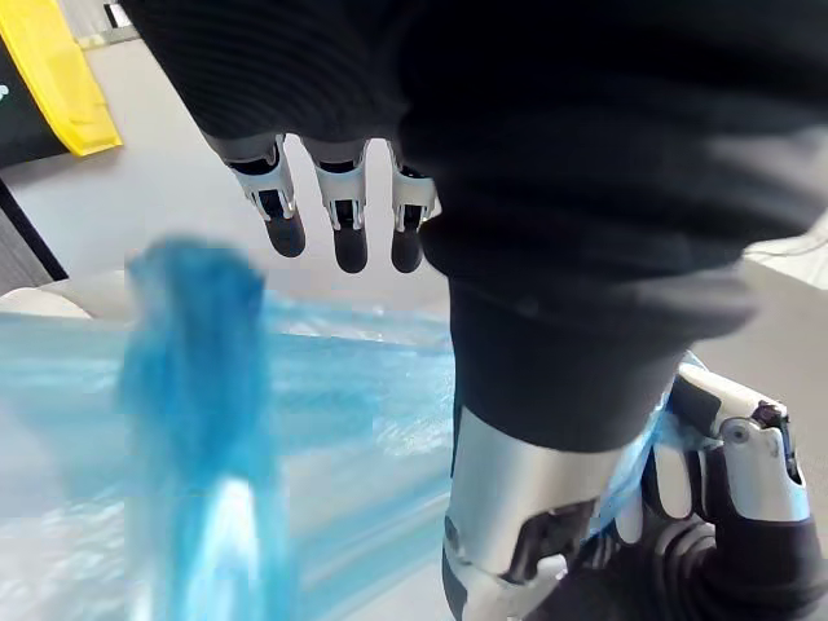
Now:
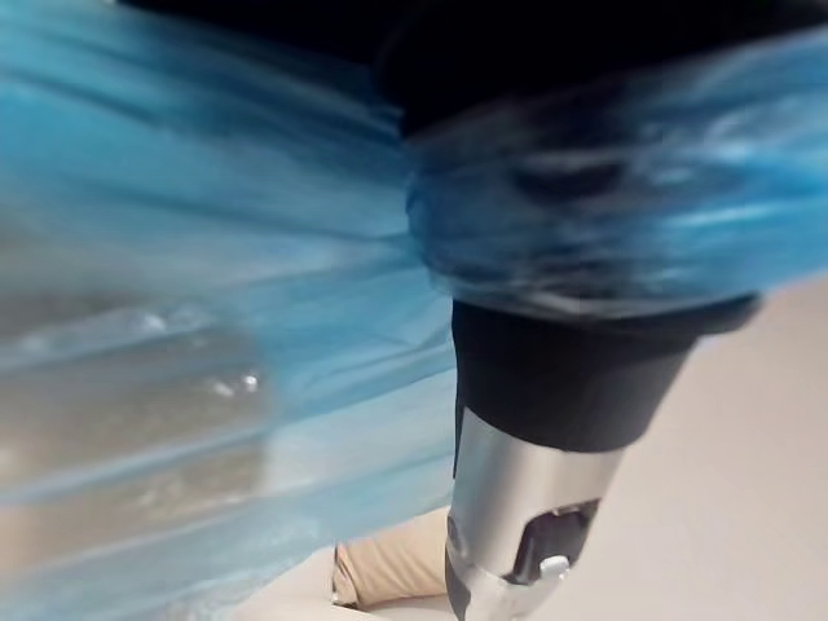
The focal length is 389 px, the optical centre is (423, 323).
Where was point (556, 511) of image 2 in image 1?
on the gripper
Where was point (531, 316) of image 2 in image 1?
moved
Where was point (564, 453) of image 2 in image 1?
moved
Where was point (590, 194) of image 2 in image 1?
on the gripper
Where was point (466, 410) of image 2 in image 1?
on the gripper
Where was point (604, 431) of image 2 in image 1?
on the gripper
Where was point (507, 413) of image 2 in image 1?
on the gripper
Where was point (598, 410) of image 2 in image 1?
on the gripper
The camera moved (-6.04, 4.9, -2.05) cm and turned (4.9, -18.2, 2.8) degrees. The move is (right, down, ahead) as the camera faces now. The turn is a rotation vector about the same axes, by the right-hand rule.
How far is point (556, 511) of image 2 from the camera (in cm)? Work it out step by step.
Same point in image 1: it moves with the camera, so can't triangulate
Depth by eye ≈ 9.9 cm
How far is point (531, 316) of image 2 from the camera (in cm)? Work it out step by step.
Same point in image 1: it moved, so can't triangulate
Depth by eye ≈ 7.6 cm
